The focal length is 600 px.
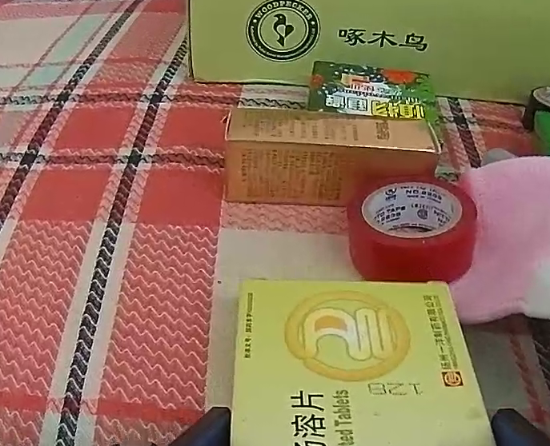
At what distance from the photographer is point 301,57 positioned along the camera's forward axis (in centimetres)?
29.7

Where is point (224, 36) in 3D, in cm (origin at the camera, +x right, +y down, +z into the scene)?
(-2.7, -9.3, 28.8)

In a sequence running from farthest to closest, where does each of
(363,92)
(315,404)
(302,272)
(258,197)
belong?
(363,92), (258,197), (302,272), (315,404)

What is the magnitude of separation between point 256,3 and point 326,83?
5.3 centimetres

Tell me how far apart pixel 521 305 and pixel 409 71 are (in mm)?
174

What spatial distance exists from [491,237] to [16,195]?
0.618 ft

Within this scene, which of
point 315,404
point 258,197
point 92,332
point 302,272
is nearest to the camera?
point 315,404

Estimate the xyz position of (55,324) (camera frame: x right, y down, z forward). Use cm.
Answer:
(-7.5, 3.3, 18.9)

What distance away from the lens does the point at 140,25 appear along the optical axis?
364 millimetres

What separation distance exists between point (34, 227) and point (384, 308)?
0.143 m

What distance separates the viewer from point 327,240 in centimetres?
22.5

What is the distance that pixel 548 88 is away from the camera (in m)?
0.298

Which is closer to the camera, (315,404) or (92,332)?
(315,404)

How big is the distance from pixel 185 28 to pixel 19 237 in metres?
0.197

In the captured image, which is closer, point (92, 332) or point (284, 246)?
point (92, 332)

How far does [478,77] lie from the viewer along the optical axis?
0.992 feet

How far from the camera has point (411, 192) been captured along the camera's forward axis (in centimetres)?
19.6

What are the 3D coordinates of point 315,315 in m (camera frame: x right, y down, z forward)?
(0.011, 0.024, 0.156)

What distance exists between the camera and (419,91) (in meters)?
0.273

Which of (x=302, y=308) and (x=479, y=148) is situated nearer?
(x=302, y=308)

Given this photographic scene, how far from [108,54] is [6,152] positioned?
9.8 cm

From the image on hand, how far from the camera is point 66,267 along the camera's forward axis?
0.208 m

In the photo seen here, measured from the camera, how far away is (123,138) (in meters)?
0.267
